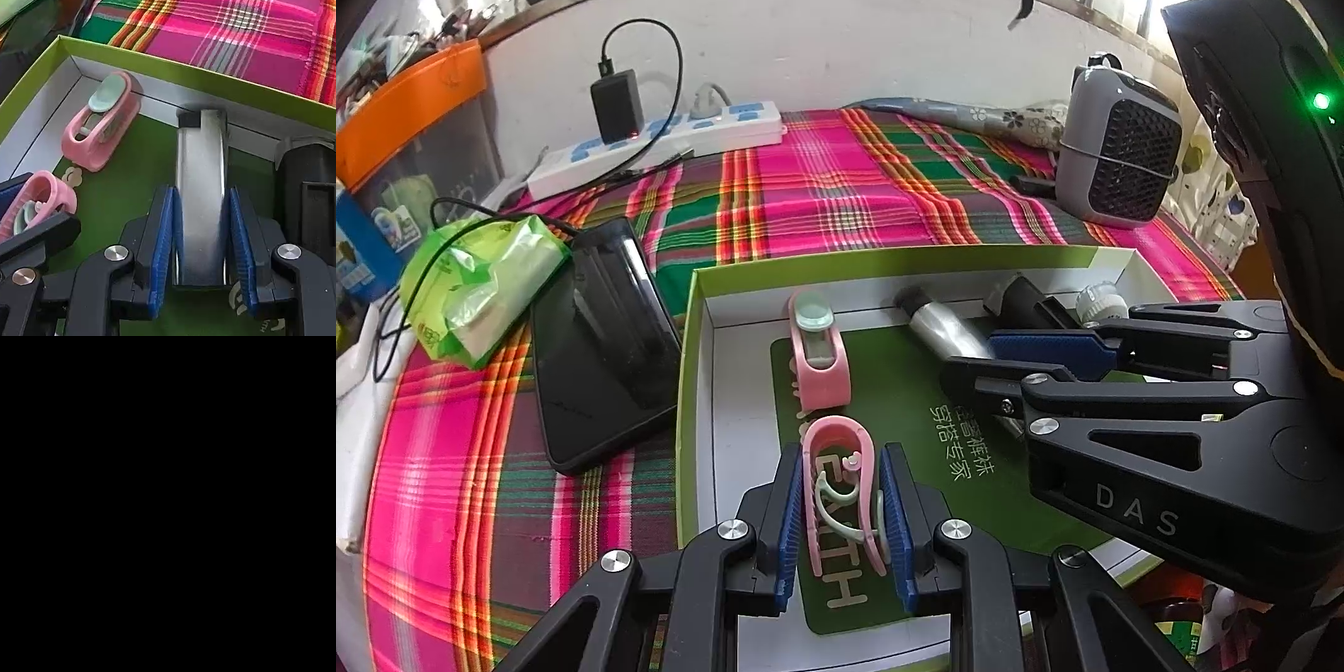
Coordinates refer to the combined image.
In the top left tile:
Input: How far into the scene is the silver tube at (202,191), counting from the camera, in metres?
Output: 0.12 m
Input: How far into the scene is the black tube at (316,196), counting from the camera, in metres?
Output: 0.10 m
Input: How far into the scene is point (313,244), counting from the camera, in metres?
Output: 0.10 m
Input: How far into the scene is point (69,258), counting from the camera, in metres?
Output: 0.14 m
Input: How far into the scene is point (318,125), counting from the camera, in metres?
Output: 0.11 m
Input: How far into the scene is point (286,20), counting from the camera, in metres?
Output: 0.16 m
